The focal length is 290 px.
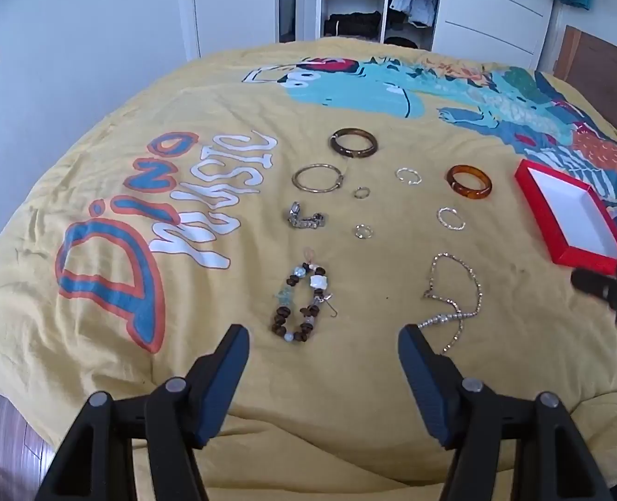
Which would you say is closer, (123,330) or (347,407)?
(347,407)

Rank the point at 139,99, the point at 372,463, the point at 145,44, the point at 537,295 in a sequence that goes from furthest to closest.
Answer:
the point at 145,44, the point at 139,99, the point at 537,295, the point at 372,463

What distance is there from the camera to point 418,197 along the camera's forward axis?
0.355 meters

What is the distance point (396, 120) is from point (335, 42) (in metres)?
0.763

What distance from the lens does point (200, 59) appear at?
96.6 cm

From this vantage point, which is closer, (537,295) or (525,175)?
(537,295)

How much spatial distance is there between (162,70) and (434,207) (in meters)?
2.239

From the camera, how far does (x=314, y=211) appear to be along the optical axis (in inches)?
13.26

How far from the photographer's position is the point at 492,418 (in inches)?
2.08

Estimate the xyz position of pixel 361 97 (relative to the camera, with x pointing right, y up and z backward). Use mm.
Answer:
(115, 343, -564)

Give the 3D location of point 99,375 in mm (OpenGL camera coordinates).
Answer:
(-180, -105, -177)

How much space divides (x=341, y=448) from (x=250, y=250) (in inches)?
7.96

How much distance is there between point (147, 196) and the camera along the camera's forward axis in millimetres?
341

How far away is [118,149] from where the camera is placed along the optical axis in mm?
459

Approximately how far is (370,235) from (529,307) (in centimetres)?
20.5

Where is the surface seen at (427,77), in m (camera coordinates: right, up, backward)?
(0.368, 0.552, -0.721)

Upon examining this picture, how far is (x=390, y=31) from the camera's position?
1.296m

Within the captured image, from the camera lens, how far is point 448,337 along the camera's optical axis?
0.229 m

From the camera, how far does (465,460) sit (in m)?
0.043

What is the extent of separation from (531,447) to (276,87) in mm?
729

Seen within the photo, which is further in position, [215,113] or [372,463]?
[215,113]

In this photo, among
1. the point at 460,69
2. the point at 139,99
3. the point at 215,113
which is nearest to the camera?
the point at 215,113

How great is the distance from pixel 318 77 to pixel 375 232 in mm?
558
